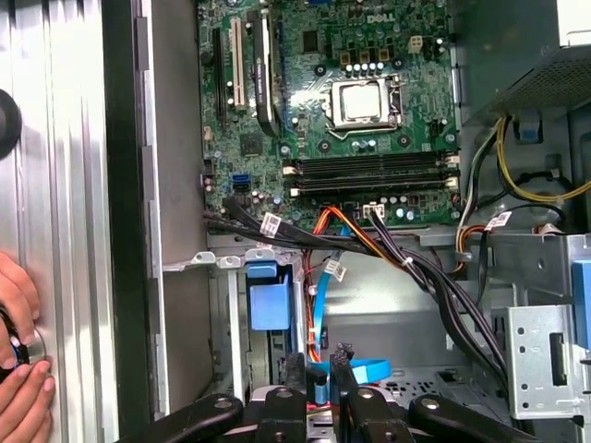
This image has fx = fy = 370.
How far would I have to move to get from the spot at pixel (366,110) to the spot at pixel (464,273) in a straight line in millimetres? 179mm.
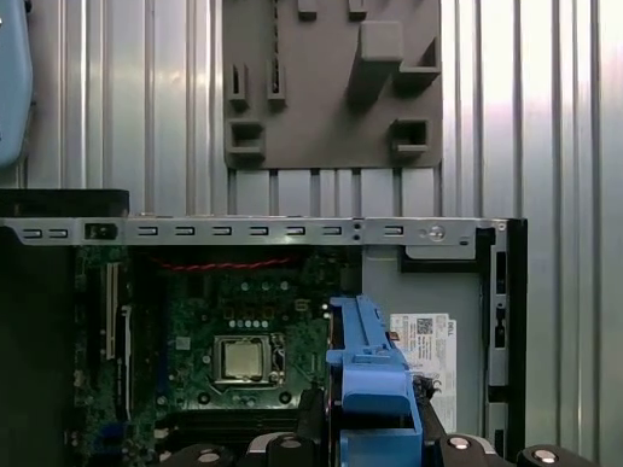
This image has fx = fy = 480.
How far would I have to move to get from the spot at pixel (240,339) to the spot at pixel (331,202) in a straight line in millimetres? 153mm.
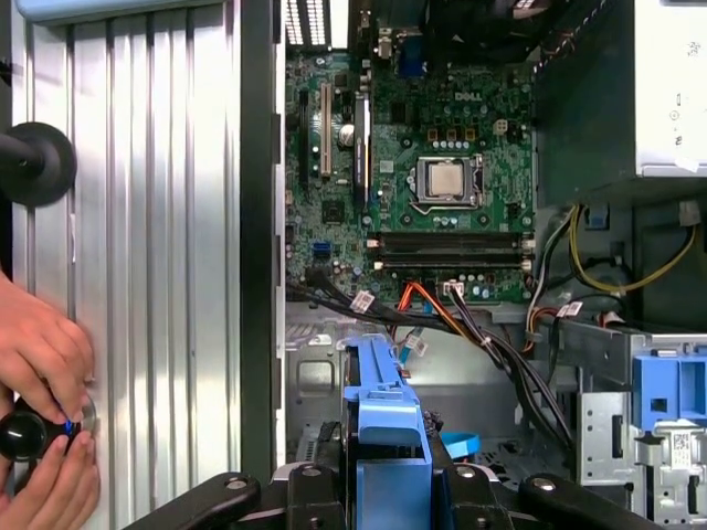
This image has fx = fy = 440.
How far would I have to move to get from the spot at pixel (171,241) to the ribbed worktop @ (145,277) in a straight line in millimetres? 45mm.
